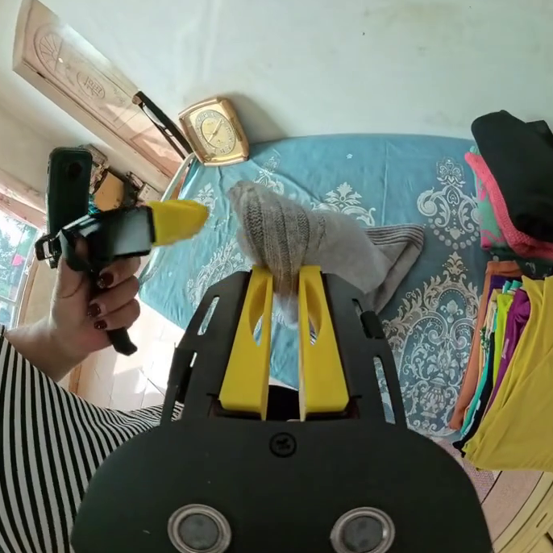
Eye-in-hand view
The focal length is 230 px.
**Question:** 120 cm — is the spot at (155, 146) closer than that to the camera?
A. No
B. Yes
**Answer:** A

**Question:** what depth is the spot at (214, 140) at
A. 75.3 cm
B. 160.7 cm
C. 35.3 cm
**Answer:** B

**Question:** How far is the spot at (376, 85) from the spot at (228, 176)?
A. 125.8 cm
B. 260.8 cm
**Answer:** A

